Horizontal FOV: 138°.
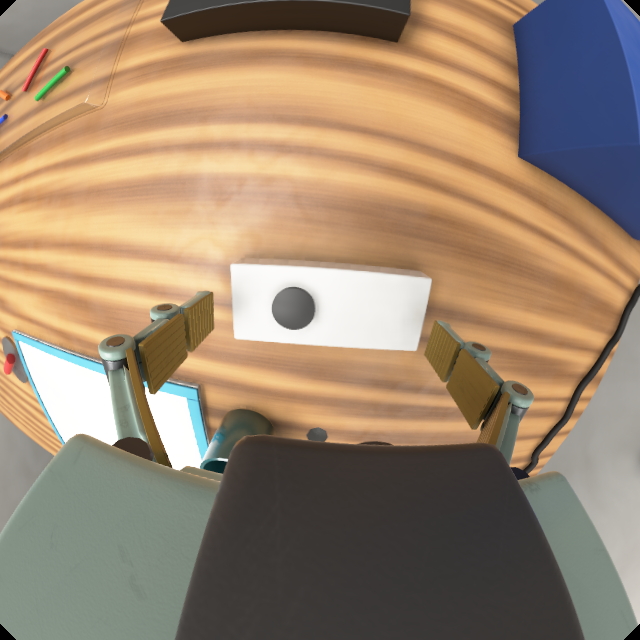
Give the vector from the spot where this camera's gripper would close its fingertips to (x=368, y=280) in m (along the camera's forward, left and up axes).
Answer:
(0.006, -0.037, 0.035)

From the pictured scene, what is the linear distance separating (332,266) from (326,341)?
0.07 meters

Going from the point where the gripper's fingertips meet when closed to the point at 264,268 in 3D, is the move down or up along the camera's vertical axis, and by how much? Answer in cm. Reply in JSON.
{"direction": "up", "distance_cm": 4.5}

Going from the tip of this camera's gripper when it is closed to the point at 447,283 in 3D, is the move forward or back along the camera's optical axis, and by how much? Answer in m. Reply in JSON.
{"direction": "forward", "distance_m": 0.034}

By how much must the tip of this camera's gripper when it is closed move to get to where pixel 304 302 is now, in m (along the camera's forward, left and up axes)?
(0.007, 0.015, 0.017)

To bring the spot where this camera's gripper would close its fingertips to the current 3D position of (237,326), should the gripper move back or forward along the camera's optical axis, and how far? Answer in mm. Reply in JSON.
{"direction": "forward", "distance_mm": 24}

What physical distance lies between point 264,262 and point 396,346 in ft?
0.45

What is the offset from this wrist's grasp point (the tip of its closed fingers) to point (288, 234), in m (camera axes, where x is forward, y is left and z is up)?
(0.021, 0.031, 0.079)

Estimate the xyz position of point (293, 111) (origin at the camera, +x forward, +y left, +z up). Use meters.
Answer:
(0.182, 0.023, 0.182)

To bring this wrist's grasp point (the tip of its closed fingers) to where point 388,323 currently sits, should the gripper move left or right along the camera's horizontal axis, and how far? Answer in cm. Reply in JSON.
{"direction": "right", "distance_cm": 5.7}

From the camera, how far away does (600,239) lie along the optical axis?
0.663ft

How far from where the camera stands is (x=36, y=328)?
27.7cm

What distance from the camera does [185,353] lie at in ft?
0.52

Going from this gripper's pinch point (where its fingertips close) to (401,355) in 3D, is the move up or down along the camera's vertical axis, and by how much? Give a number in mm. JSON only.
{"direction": "down", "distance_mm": 34}

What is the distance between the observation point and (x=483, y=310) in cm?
24.9

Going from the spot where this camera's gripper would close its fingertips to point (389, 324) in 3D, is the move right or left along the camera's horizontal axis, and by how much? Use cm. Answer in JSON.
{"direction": "right", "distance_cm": 5.8}

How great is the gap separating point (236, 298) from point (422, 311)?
16.1cm

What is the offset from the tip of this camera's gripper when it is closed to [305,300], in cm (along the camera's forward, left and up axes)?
(0.7, 1.4, 1.9)

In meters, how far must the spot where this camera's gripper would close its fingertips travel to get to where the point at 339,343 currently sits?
0.04

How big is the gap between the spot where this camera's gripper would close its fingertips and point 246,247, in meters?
0.10
